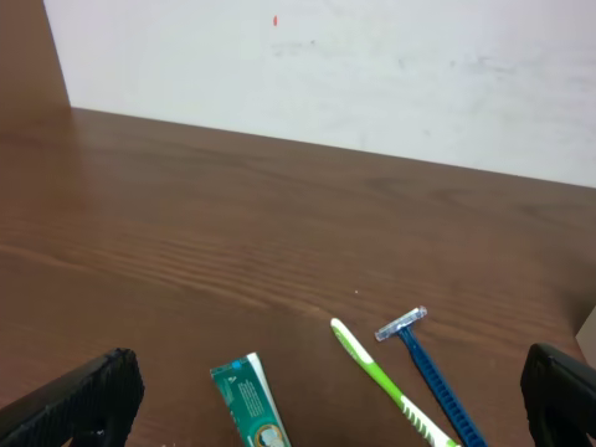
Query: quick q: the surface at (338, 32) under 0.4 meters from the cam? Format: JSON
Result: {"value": false}
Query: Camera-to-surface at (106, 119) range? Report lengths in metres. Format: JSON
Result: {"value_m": 0.663}
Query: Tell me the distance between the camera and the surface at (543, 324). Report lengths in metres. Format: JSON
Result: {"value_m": 0.329}
